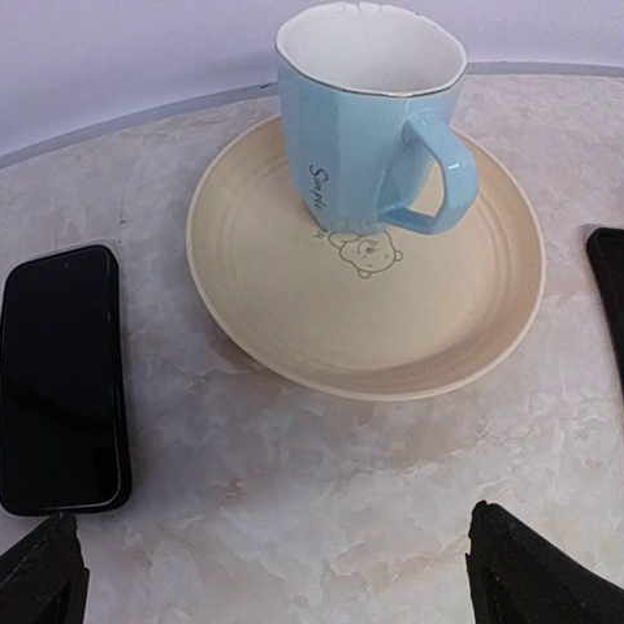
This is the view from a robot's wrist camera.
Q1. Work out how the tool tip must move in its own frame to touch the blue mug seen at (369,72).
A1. 49 mm right, then 105 mm up, then 170 mm forward

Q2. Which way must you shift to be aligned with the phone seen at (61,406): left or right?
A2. left

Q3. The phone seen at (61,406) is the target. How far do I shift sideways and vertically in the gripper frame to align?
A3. 107 mm left, then 51 mm down

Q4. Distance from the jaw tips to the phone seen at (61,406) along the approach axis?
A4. 111 mm

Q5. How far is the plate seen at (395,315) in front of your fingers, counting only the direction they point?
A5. 149 mm

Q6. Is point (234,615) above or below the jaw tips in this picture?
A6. below

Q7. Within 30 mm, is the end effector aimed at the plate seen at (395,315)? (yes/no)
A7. no

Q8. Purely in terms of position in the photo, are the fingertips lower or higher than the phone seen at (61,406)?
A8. lower

